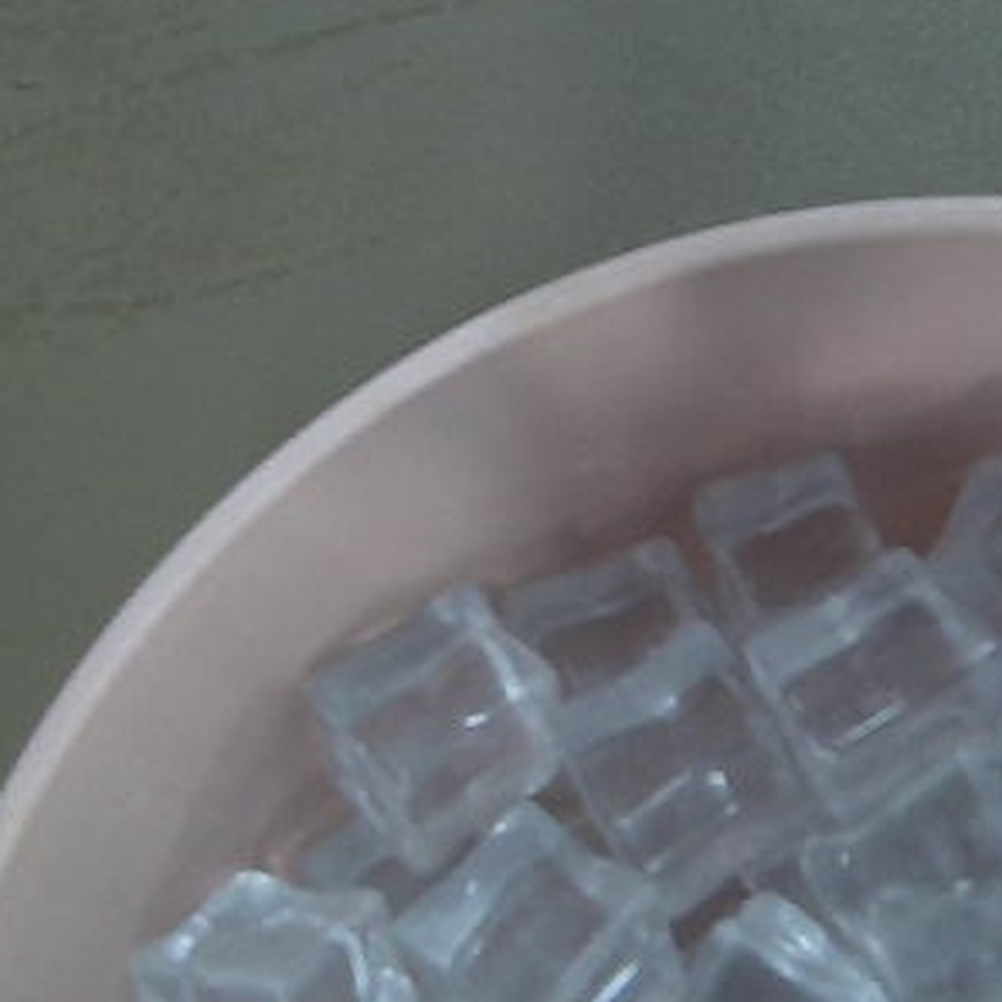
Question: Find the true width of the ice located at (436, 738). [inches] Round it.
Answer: 1 inch

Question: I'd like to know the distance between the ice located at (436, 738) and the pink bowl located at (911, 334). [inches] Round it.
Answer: 3 inches

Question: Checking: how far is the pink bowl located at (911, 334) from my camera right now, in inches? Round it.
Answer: 7 inches

